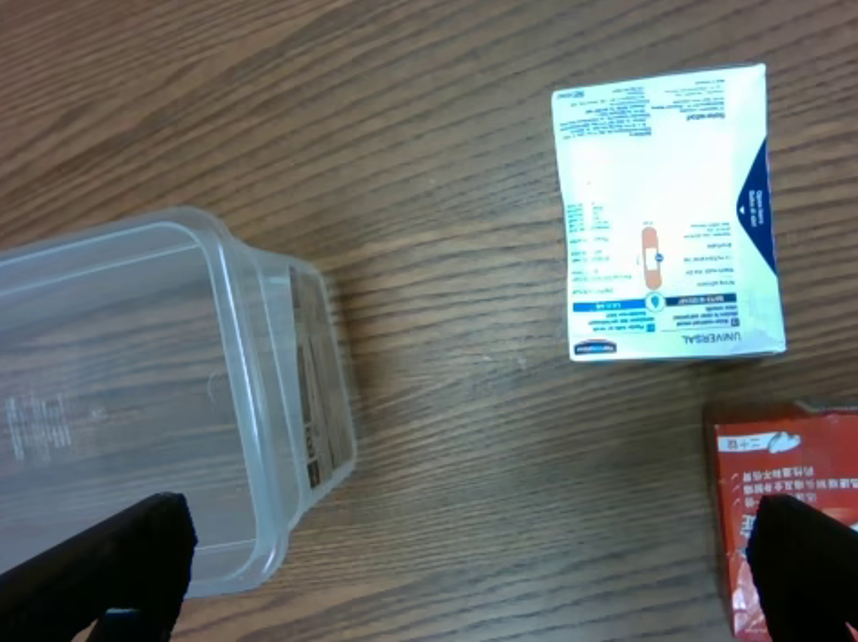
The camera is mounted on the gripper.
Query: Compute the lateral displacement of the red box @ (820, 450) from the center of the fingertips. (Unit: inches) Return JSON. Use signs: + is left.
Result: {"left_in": -5}
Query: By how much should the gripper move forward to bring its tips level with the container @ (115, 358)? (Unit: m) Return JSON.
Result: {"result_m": 0.21}
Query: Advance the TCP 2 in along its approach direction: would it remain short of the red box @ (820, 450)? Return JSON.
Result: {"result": true}
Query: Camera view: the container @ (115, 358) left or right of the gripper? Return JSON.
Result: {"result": "left"}
